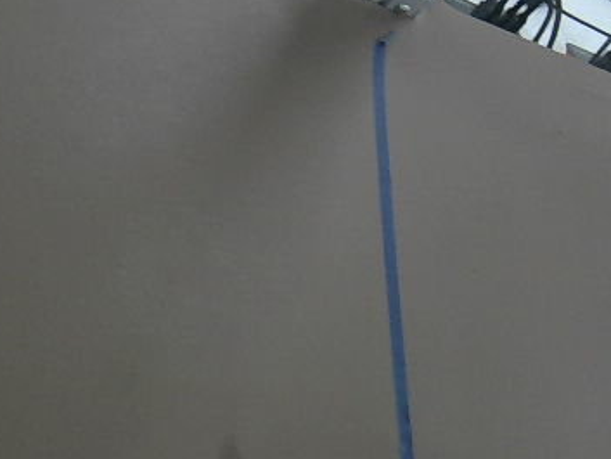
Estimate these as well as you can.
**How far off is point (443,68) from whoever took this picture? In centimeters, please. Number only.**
61.5

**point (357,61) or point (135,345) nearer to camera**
point (135,345)

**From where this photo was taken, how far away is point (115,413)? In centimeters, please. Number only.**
37.6

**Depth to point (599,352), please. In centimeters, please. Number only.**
60.8

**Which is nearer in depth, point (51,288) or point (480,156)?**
point (51,288)

